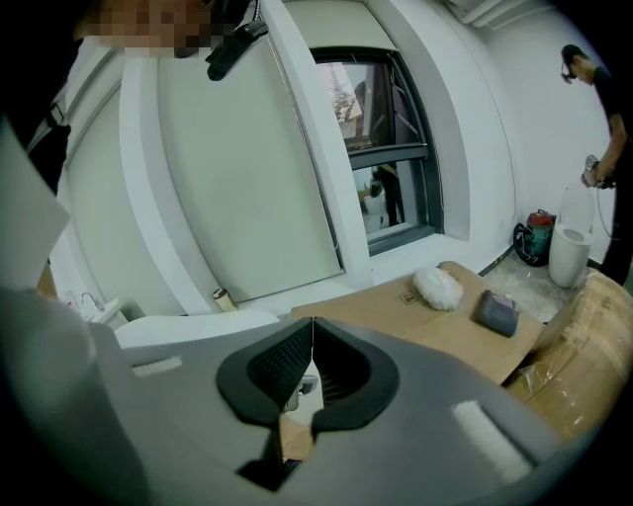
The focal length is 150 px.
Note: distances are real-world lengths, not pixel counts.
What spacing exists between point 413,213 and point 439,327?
3.862ft

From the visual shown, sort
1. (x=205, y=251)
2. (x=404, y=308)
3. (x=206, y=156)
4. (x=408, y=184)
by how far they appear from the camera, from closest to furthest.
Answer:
1. (x=404, y=308)
2. (x=206, y=156)
3. (x=205, y=251)
4. (x=408, y=184)

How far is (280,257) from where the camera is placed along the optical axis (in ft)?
2.77

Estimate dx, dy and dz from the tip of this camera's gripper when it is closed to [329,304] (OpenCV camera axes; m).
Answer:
(0.060, 0.160, 0.446)

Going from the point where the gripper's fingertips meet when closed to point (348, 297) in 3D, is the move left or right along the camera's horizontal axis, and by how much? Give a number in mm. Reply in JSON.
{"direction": "right", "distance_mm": 132}

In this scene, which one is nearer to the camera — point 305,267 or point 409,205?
point 305,267

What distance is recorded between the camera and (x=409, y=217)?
1.28 metres

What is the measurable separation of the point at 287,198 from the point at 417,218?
1.15 m

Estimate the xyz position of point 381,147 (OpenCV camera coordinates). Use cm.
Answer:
(40.0, -62.6, 77.3)

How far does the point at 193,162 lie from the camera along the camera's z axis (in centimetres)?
61.3

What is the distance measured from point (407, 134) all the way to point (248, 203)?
1.23 meters

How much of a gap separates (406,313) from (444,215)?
954 millimetres

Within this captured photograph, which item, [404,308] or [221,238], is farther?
[221,238]

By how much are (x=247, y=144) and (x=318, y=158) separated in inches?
15.08

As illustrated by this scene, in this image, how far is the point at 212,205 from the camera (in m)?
0.71

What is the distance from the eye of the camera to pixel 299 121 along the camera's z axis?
2.009 ft

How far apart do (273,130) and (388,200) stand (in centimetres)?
100.6

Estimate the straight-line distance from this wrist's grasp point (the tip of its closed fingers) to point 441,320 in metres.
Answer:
0.46

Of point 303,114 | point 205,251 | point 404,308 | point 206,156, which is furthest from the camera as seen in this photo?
point 205,251

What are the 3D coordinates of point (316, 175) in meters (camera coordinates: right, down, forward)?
(0.004, -0.377, 0.714)

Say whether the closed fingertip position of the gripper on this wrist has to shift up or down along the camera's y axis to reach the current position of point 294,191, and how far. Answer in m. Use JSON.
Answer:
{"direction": "up", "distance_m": 0.353}

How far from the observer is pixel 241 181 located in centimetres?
68.7

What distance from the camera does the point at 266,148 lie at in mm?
648

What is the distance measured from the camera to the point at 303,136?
0.65m

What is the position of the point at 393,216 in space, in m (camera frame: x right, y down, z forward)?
(0.681, -0.289, 1.223)

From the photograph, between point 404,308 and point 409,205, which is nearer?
point 404,308

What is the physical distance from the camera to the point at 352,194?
22.41 inches
